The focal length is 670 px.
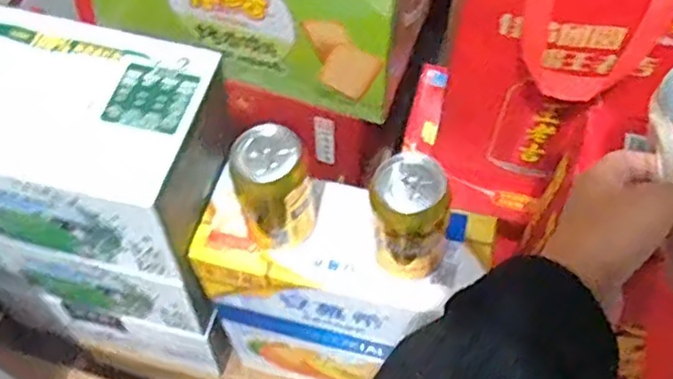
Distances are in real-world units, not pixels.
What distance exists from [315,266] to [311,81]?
14.98 inches

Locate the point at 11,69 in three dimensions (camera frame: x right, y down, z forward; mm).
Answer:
(-276, -102, 572)

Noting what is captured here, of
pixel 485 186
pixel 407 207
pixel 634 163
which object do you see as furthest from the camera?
pixel 485 186

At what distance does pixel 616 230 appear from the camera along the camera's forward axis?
34.2 centimetres

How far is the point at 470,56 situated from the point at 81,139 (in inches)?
20.22

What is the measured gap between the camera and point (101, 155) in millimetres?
539

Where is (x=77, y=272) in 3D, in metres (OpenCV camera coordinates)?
(-0.261, 0.084, 0.682)

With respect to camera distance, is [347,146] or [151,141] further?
[347,146]

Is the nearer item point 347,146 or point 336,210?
point 336,210

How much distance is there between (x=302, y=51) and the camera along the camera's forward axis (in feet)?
2.900

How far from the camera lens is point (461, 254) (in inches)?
23.60

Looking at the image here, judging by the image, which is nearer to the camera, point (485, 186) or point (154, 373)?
point (154, 373)

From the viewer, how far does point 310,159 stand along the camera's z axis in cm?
109.6

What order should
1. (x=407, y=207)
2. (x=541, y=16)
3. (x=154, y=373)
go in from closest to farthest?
(x=407, y=207)
(x=541, y=16)
(x=154, y=373)

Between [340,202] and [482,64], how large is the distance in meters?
0.338

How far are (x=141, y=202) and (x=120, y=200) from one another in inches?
0.66

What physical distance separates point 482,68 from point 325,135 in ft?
0.881

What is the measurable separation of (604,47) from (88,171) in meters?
0.573

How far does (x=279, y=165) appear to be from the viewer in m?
0.528

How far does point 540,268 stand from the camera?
323 millimetres

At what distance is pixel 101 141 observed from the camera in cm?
54.5

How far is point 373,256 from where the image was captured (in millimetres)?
601

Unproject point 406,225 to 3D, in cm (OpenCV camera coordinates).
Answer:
(5.3, 2.7, 51.2)
